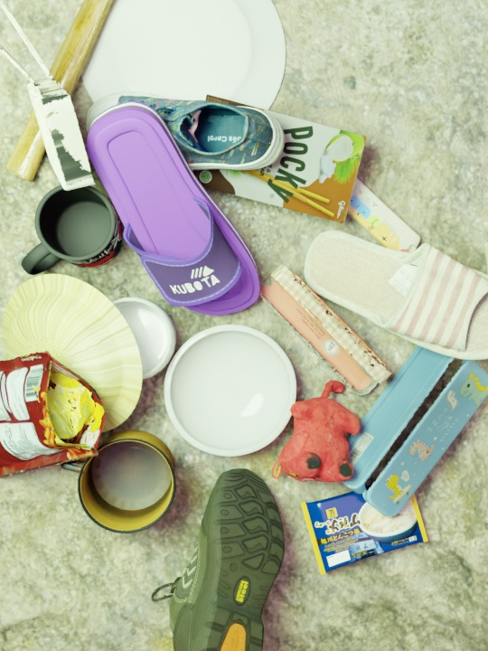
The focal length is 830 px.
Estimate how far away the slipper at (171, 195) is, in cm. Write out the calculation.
Opposite edges: (100, 113), (233, 312)
True size parallel to the image plane ≈ 25.2 cm
Size in pixels = √((233 - 100)² + (312 - 113)²) = 239 px
Distance from the camera = focal length · true size / size in pixels = 830 · 25.2 / 239 = 87.5 cm
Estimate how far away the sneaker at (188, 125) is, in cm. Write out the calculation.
Opposite edges: (89, 127), (284, 141)
True size parallel to the image plane ≈ 21.2 cm
Size in pixels = √((284 - 89)² + (141 - 127)²) = 196 px
Distance from the camera = focal length · true size / size in pixels = 830 · 21.2 / 196 = 89.8 cm
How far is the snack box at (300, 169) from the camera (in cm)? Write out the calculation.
Opposite edges: (197, 173), (347, 213)
True size parallel to the image plane ≈ 17.8 cm
Size in pixels = √((347 - 197)² + (213 - 173)²) = 155 px
Distance from the camera = focal length · true size / size in pixels = 830 · 17.8 / 155 = 95.3 cm
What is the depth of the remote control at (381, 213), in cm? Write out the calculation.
Opposite edges: (353, 188), (417, 248)
True size parallel to the image plane ≈ 10.5 cm
Size in pixels = √((417 - 353)² + (248 - 188)²) = 88 px
Distance from the camera = focal length · true size / size in pixels = 830 · 10.5 / 88 = 99.0 cm
